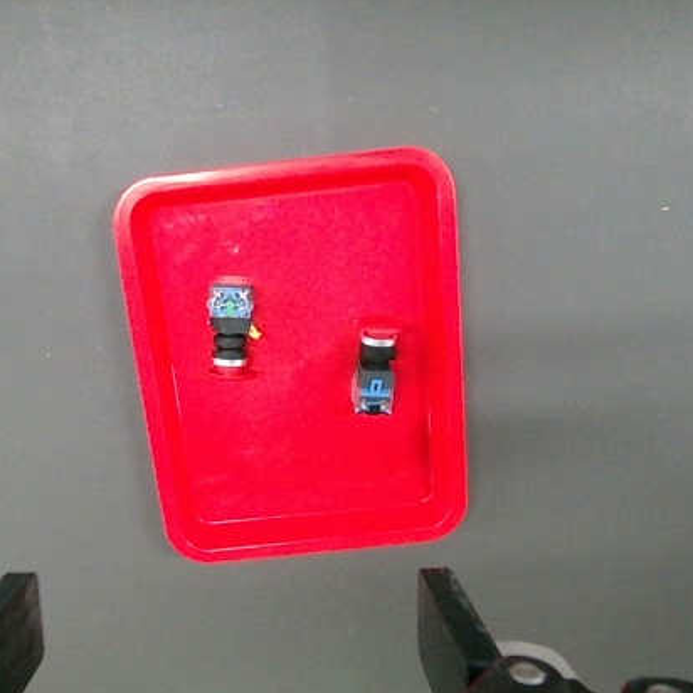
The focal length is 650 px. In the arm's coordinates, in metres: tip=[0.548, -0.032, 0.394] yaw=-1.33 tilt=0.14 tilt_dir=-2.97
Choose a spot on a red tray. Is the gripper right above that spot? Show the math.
Red tray: pixel (343, 241)
Where the gripper would land: (264, 335)
Offset right in the picture ≈ 0.066 m
Offset up in the picture ≈ 0.077 m
Picture right, in the arm's axes = (cos(yaw), sin(yaw)) = (cos(-1.33), sin(-1.33)) = (0.238, -0.971)
Picture up, in the arm's axes = (-sin(yaw), cos(yaw)) = (0.971, 0.238)
Move = offset right × picture right + offset up × picture up = 0.066 × (0.238, -0.971) + 0.077 × (0.971, 0.238) = (0.090, -0.046) m
Target = tip + move = (0.548, -0.032) + (0.090, -0.046) = (0.638, -0.078) m
Distance to move = √(0.090² + (-0.046)²) = 0.101 m
Lined up (within 0.02 m)? 0.101 ≥ 0.02, so no
